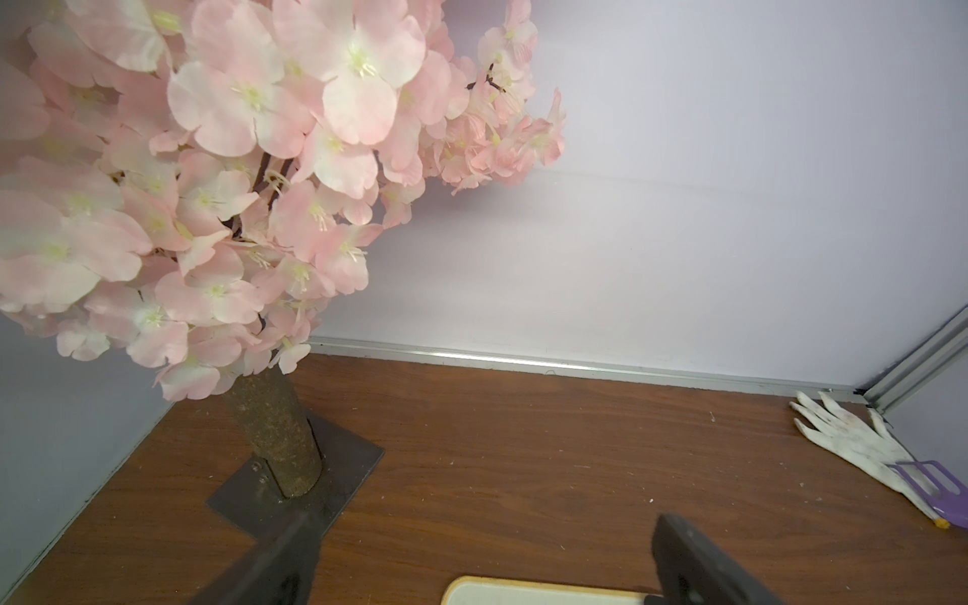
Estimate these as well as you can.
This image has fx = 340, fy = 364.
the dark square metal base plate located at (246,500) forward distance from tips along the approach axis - 0.188 m.
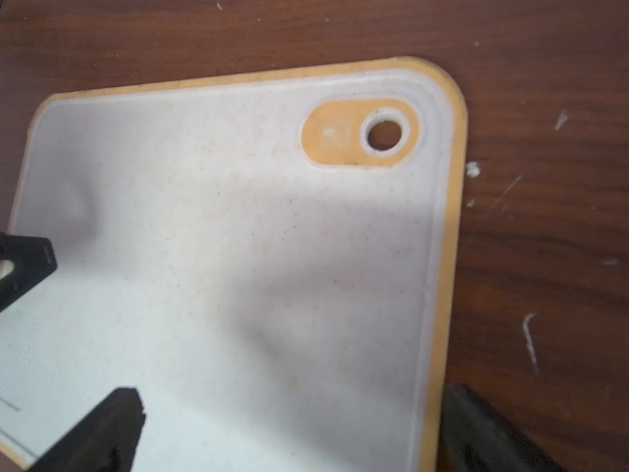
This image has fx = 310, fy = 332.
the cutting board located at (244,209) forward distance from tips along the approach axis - 0.058 m.
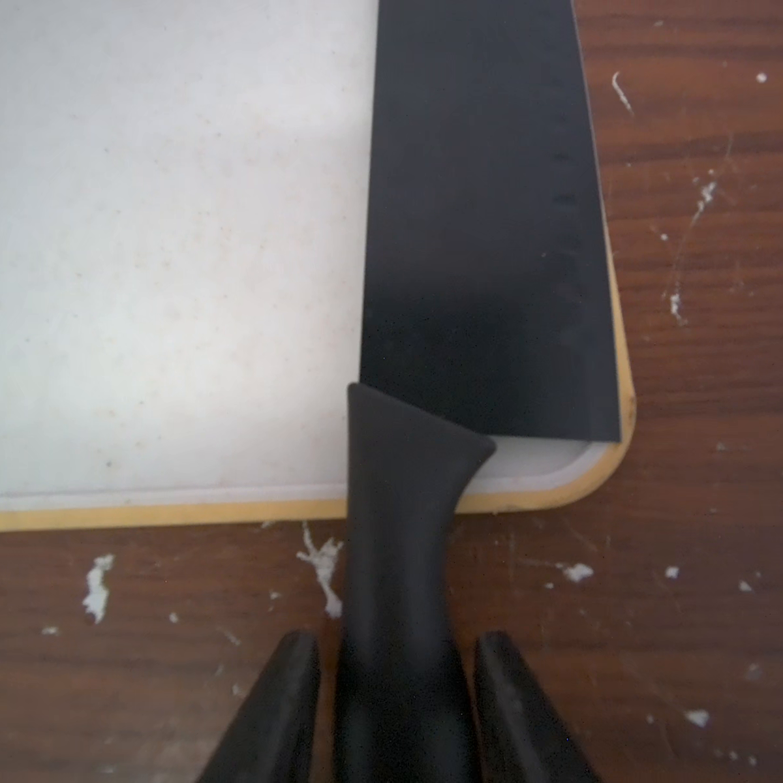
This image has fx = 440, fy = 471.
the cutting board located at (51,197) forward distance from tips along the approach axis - 0.083 m.
